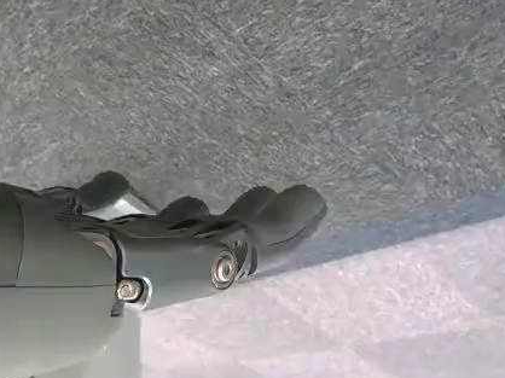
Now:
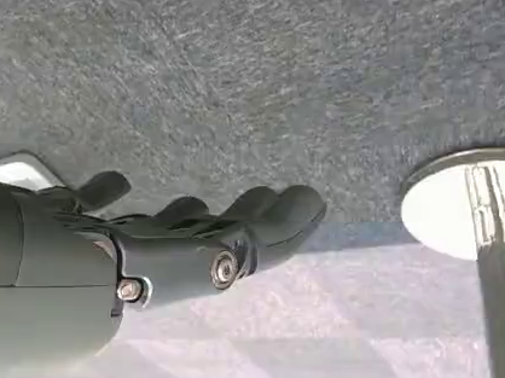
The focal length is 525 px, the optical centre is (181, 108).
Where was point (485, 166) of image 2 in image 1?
out of view
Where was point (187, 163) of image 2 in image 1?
[270, 163]
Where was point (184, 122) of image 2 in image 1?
[258, 120]
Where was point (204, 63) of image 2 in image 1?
[268, 53]
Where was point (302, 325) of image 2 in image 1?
[428, 320]
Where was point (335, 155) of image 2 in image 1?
[426, 124]
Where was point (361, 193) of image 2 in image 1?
[465, 162]
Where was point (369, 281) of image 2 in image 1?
[494, 260]
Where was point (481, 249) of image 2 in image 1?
out of view
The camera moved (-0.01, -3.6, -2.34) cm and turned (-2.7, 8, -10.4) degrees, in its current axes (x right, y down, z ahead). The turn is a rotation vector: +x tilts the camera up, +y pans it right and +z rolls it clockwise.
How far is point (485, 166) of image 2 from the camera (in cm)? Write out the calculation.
Match in image 1: out of view, so can't triangulate
Estimated depth ≈ 81.5 cm
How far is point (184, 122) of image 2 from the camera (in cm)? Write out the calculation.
Match in image 1: (258, 120)
Lens distortion: small
Without the rotation = (258, 120) rotated by (2.7, -8, 10.4) degrees = (183, 102)
Shift in y = 102 - 122 = -20 px
Pixels from centre = 102 - 108 = -6 px
Depth = (focal length · move down - pixels from centre · move ahead) / shift = (525 · (-3.6) - (-6) · (-2.34)) / (-20) = (-1890 - 14.04) / (-20) = -1904.04 / (-20) = 95.2 cm
